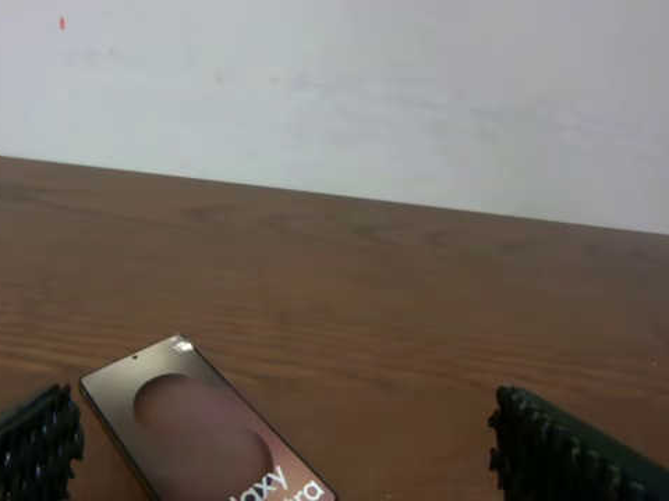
Input: What's the range from the camera to the point at (31, 347)?
Output: Roughly 29.5 cm from the viewpoint.
Input: Q: distance between the point at (200, 284) and the point at (450, 312)?
Output: Somewhere around 23.9 cm.
Input: Roughly how much farther back than the point at (630, 468) is the point at (450, 312)?
Output: The point at (450, 312) is farther by 38.0 cm.
Input: what depth is the point at (200, 284) at
Output: It's roughly 39.7 cm from the lens.
Input: Say the depth of the point at (59, 466).
Output: 8.1 cm, roughly.
